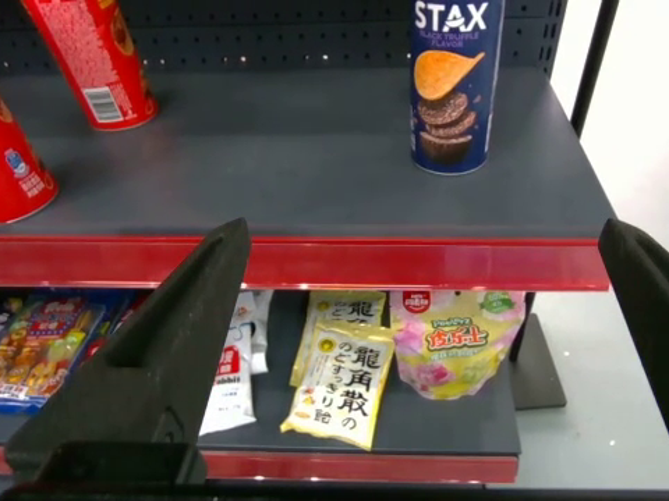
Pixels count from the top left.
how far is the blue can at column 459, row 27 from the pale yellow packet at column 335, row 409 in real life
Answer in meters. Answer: 0.548 meters
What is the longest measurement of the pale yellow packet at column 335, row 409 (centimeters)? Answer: 19.0 centimeters
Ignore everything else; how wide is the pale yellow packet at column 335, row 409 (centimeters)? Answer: 12.3 centimeters
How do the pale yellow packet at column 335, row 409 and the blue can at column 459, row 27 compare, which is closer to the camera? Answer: the blue can
